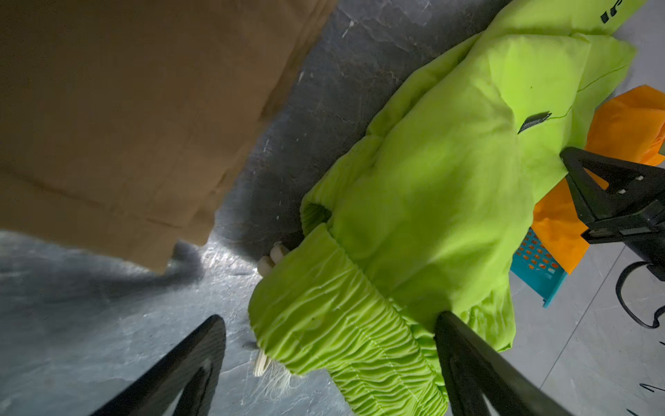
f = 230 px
**Question:** Depth reading at the spot at pixel <540, 307>? No need to be exact.
**Answer:** 66 cm

**Question:** So how far away from us is the spot at pixel <211, 298> in this picture? No need to be exact.
**Answer:** 11 cm

**Question:** Not the pixel distance, the real one: how far is the spot at pixel <484, 108> from the spot at pixel <540, 307>? No need to be exact.
**Answer:** 83 cm

**Question:** What's the range from the camera to the spot at pixel <537, 285>? No need to be exact.
**Answer:** 46 cm

**Question:** Now determine: the spot at pixel <567, 179> or the spot at pixel <484, 108>, which is farther from the camera?
**Answer:** the spot at pixel <567, 179>

